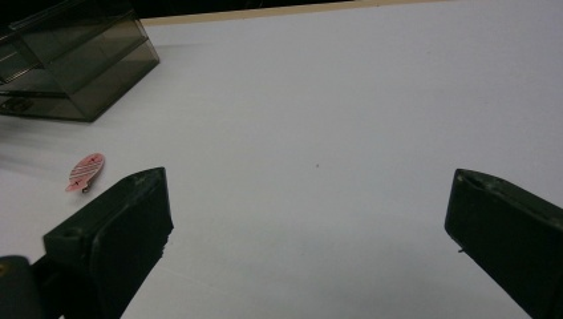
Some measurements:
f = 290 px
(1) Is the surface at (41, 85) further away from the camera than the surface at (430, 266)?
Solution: Yes.
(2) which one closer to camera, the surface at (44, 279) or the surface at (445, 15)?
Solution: surface at (44, 279)
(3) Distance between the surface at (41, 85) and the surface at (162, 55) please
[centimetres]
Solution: 15.9
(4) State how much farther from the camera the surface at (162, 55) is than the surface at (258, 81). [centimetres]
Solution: 10.9
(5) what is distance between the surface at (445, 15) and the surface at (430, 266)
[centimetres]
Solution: 29.7
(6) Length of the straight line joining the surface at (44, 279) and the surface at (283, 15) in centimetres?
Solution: 43.5
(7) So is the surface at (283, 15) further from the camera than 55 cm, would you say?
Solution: No.
